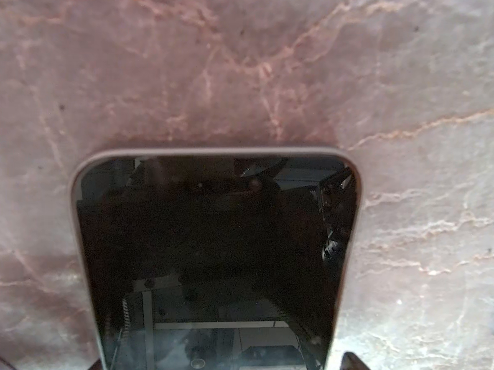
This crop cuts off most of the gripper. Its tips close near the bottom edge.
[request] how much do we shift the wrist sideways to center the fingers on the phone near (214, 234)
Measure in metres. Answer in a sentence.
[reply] The arm's lateral step to align the jaws with the phone near (214, 234) is 0.003 meters left.
